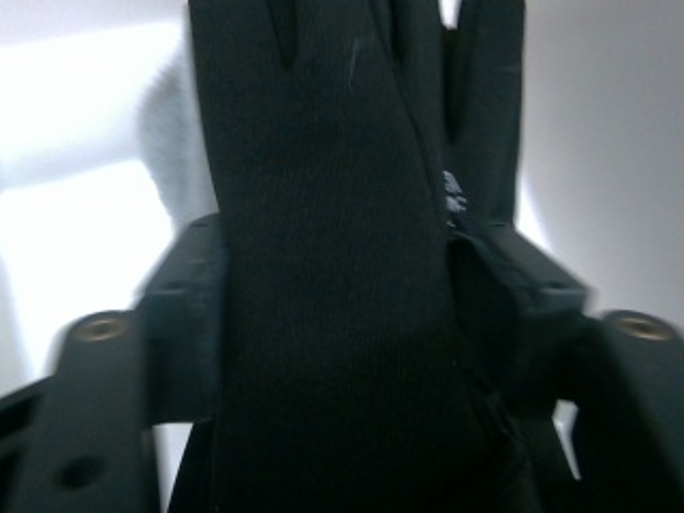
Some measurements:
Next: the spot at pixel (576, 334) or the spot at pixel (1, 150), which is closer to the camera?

spot at pixel (576, 334)

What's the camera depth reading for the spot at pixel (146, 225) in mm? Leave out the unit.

176

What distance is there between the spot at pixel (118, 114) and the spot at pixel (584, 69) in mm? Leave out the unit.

214

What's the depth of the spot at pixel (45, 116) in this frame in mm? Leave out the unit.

175

